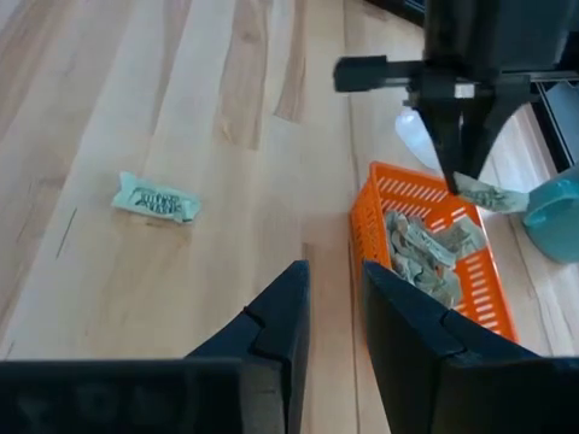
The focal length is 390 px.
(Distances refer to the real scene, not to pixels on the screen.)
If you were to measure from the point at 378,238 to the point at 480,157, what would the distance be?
91 mm

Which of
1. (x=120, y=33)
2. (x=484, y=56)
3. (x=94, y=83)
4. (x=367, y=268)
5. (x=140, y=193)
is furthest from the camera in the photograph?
(x=120, y=33)

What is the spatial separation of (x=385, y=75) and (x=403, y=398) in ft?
0.70

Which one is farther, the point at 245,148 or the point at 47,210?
the point at 245,148

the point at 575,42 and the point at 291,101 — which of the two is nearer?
the point at 575,42

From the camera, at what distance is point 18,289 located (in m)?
0.23

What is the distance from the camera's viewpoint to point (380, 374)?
0.289 ft

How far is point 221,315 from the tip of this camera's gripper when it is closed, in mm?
177

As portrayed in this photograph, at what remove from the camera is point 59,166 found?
27.3cm

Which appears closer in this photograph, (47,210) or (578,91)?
(47,210)

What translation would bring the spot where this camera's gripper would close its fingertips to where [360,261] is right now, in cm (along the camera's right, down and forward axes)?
(4.4, 1.9, 21.6)

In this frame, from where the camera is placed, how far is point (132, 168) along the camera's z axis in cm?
29.4

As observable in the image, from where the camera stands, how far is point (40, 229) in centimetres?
25.0

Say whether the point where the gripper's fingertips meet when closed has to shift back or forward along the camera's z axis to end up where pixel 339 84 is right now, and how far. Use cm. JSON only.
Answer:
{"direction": "forward", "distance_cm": 13.8}

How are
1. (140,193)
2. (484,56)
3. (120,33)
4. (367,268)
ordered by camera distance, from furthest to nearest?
(120,33) → (140,193) → (484,56) → (367,268)

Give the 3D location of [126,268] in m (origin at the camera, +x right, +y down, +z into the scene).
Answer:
(-0.105, 0.033, 0.259)

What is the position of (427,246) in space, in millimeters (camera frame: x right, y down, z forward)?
(114, 24, 320)

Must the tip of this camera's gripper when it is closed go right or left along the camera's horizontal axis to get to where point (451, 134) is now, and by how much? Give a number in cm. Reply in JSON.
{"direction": "right", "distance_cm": 9.4}

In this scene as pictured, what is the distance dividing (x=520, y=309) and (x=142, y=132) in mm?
390

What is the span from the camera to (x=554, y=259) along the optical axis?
0.44m

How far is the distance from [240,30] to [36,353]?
347mm

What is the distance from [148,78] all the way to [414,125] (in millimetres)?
289

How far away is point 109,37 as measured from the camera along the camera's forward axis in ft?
1.12

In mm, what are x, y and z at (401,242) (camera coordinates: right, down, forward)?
(95, 22, 330)

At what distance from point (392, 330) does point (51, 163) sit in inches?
10.68

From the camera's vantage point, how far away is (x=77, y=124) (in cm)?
29.2

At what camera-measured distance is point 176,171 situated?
307 mm
